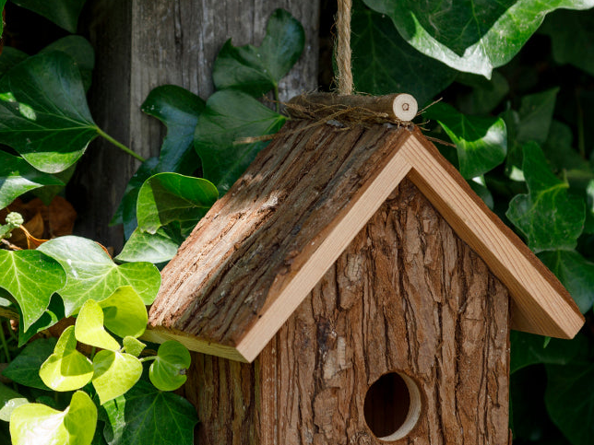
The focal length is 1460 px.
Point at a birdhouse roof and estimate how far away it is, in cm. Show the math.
Location: (319, 228)
Edge pixels: (164, 268), (496, 216)
Apparent size = sqrt((496 - 164)**2 + (268 - 216)**2) = 336 px
Actual size ~ 15.6 cm
Distance = focal length * actual size / apparent size = 1460 * 15.6 / 336 = 67.8 cm
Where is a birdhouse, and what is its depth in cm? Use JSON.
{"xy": [350, 363], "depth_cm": 68.0}
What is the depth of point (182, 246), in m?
0.735
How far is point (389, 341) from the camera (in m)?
0.689
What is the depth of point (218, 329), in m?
0.645
